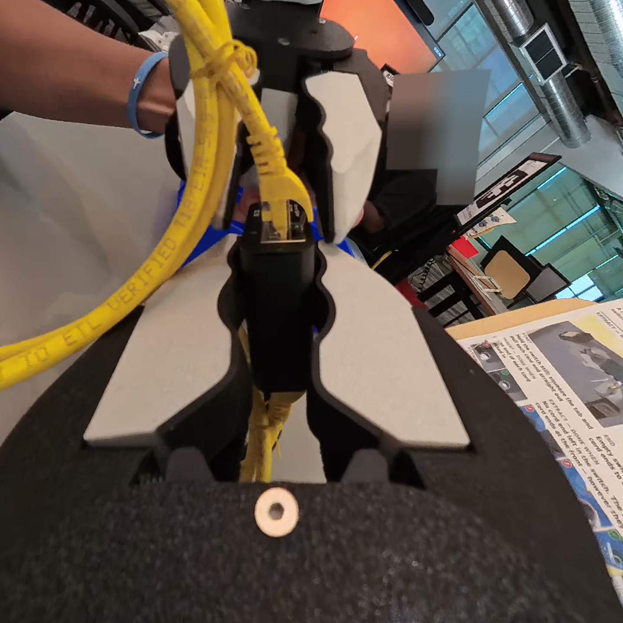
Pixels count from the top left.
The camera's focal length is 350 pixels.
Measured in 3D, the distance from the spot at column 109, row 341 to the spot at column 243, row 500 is 5.0 cm.
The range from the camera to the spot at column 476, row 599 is 4.8 cm.
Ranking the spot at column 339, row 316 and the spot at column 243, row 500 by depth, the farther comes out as the spot at column 339, row 316.
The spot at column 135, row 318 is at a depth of 8.5 cm.
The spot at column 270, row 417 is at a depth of 13.3 cm.
